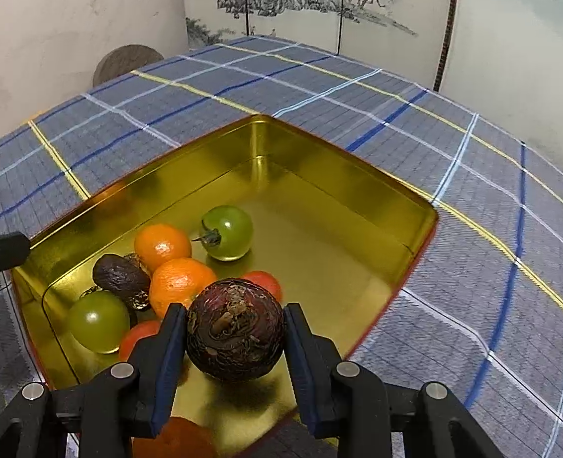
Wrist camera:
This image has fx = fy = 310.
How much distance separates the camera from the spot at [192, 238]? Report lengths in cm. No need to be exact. 22 cm
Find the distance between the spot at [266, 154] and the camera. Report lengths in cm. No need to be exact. 28 cm
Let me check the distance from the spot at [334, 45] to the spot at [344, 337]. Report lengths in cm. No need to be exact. 119 cm
